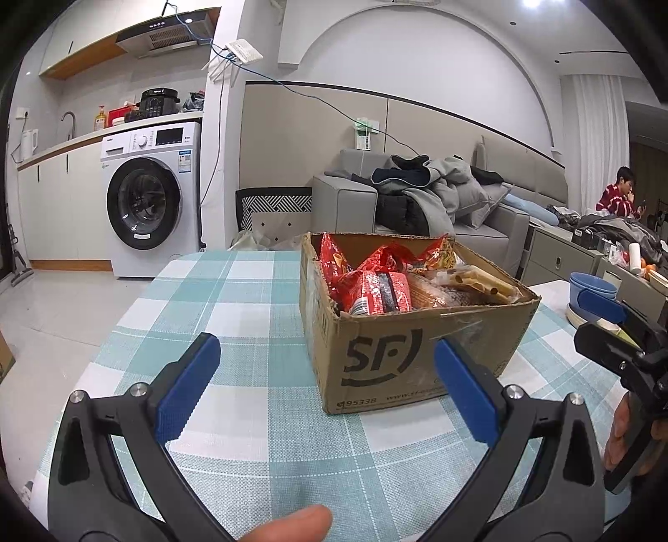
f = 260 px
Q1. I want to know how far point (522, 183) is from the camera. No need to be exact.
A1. 257cm

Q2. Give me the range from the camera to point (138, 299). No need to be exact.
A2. 37cm

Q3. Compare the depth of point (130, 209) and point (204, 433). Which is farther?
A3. Point (130, 209)

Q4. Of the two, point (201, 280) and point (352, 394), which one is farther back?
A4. Point (201, 280)

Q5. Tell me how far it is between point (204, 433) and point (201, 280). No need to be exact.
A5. 34cm

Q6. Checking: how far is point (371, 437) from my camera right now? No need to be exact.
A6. 20cm

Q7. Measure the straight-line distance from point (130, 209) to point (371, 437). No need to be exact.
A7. 185cm

